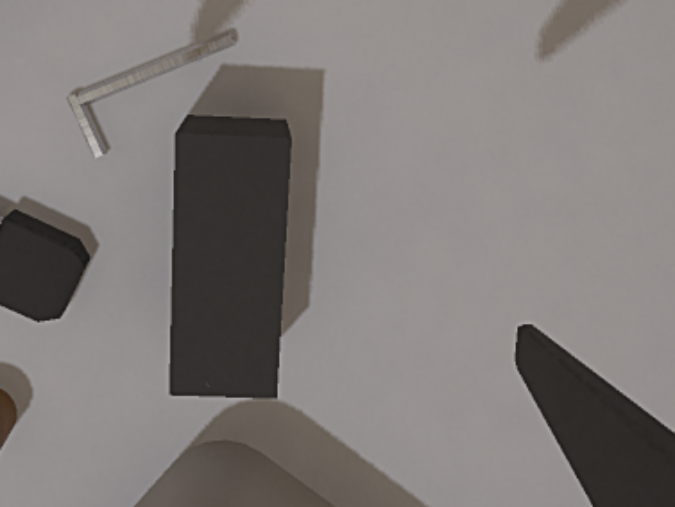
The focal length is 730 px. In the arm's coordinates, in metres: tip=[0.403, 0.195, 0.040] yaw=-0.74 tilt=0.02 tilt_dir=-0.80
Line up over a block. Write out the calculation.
Block: at (228, 255)
Where the gripper would land: (250, 228)
Error right in the picture ~ -0.007 m
Error up in the picture ~ -0.008 m
Picture right, in the arm's axes = (cos(yaw), sin(yaw)) = (cos(-0.74), sin(-0.74)) = (0.738, -0.674)
Picture up, in the arm's axes = (-sin(yaw), cos(yaw)) = (0.674, 0.738)
Move = error right * picture right + error up * picture up = -0.007 * (0.738, -0.674) + (-0.008) * (0.674, 0.738) = (-0.011, -0.001) m
Goal = tip + move = (0.403, 0.195) + (-0.011, -0.001) = (0.392, 0.194) m
Distance to move = sqrt((-0.011)**2 + (-0.001)**2) = 0.011 m
Lined up already (within 0.02 m)? 0.011 < 0.02, so yes
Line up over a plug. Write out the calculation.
Plug: at (9, 258)
Where the gripper would land: (250, 228)
Error right in the picture ~ -0.079 m
Error up in the picture ~ -0.019 m
Picture right, in the arm's axes = (cos(yaw), sin(yaw)) = (cos(-0.74), sin(-0.74)) = (0.738, -0.674)
Picture up, in the arm's axes = (-sin(yaw), cos(yaw)) = (0.674, 0.738)
Move = error right * picture right + error up * picture up = -0.079 * (0.738, -0.674) + (-0.019) * (0.674, 0.738) = (-0.071, 0.039) m
Goal = tip + move = (0.403, 0.195) + (-0.071, 0.039) = (0.332, 0.234) m
Distance to move = sqrt((-0.071)**2 + 0.039**2) = 0.081 m
Lined up already (within 0.02 m)? 0.081 >= 0.02, so no
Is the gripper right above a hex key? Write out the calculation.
Hex key: at (135, 79)
Where the gripper would land: (250, 228)
Error right in the picture ~ -0.038 m
Error up in the picture ~ 0.039 m
Picture right, in the arm's axes = (cos(yaw), sin(yaw)) = (cos(-0.74), sin(-0.74)) = (0.738, -0.674)
Picture up, in the arm's axes = (-sin(yaw), cos(yaw)) = (0.674, 0.738)
Move = error right * picture right + error up * picture up = -0.038 * (0.738, -0.674) + 0.039 * (0.674, 0.738) = (-0.002, 0.054) m
Goal = tip + move = (0.403, 0.195) + (-0.002, 0.054) = (0.401, 0.249) m
Distance to move = sqrt((-0.002)**2 + 0.054**2) = 0.054 m
Lined up (within 0.02 m)? 0.054 >= 0.02, so no
